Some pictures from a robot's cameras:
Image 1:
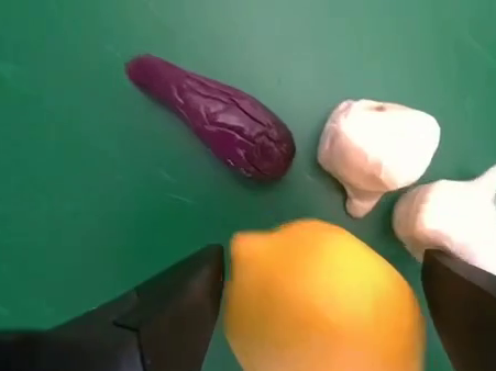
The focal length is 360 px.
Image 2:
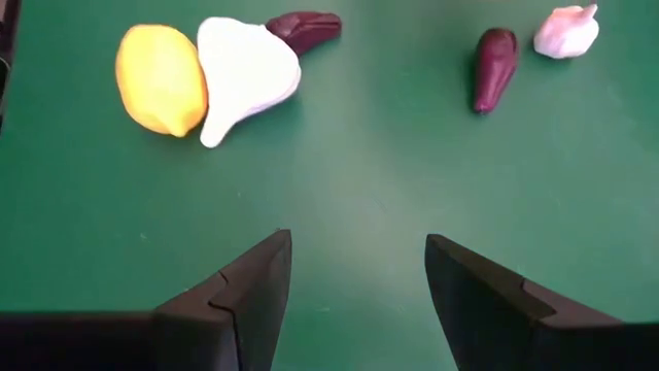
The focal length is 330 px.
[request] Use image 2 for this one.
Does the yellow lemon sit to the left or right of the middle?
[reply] Left
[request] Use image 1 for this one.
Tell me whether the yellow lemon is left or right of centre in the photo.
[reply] Right
